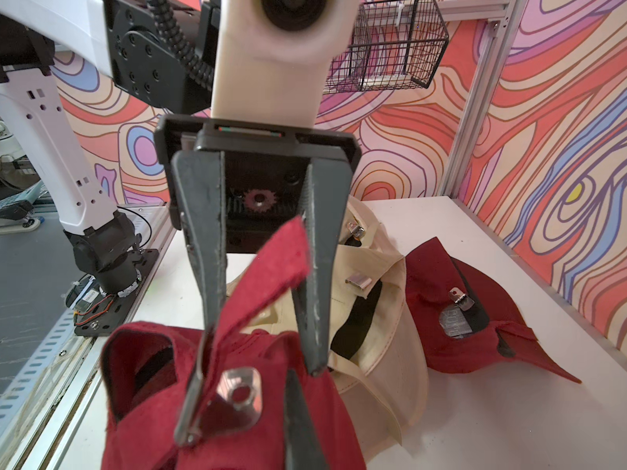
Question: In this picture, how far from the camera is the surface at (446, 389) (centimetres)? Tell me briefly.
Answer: Estimated at 36.2 centimeters.

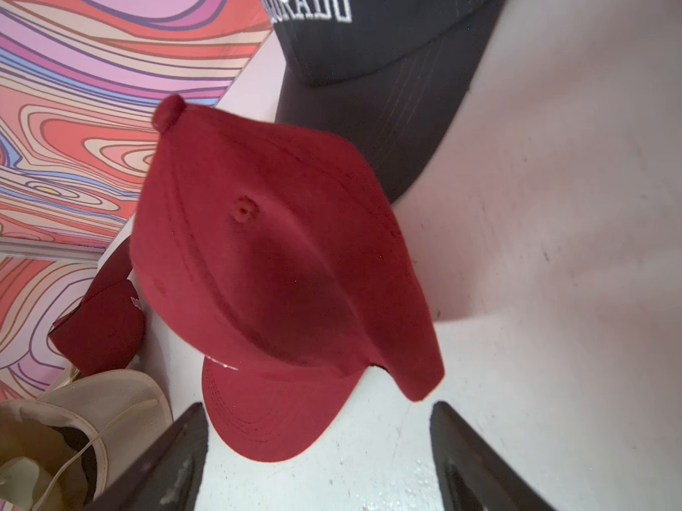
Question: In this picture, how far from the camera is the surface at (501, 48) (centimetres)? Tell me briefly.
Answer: Estimated at 15.1 centimeters.

